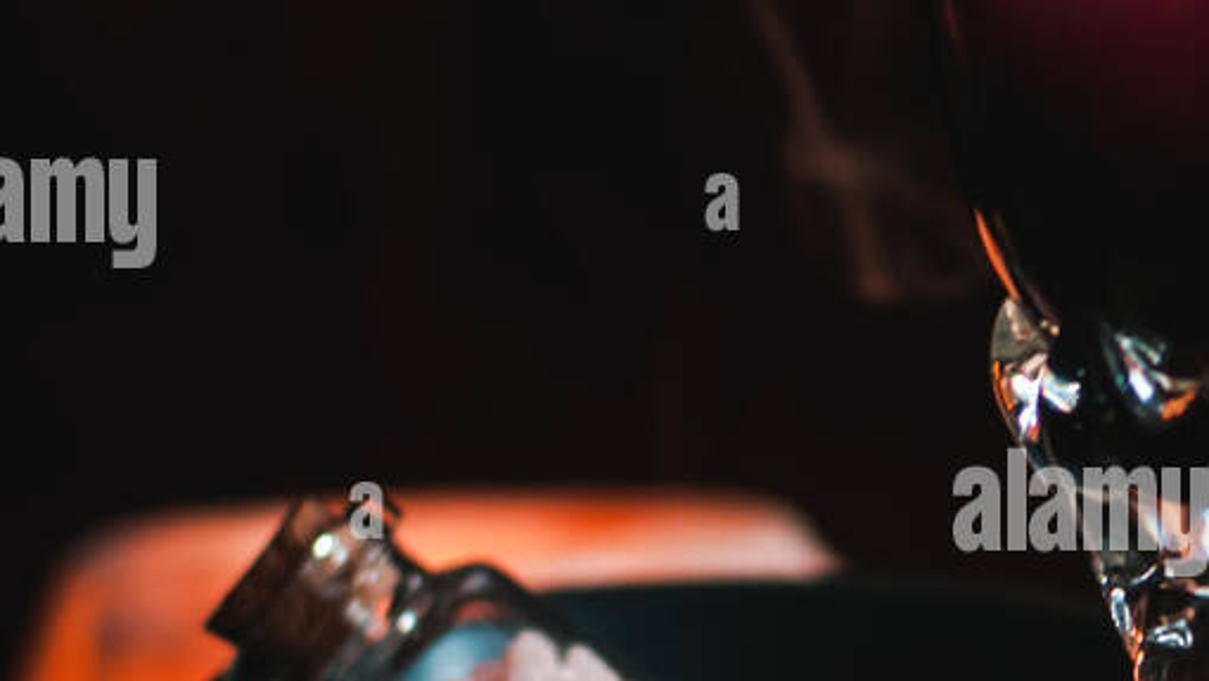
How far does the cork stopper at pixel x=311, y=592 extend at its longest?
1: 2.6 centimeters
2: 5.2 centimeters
1
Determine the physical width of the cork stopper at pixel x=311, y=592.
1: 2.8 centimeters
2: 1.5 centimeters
2
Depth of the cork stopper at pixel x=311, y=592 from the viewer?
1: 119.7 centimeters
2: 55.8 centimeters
2
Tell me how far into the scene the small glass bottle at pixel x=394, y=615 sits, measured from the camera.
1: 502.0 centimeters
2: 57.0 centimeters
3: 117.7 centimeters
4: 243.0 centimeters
2
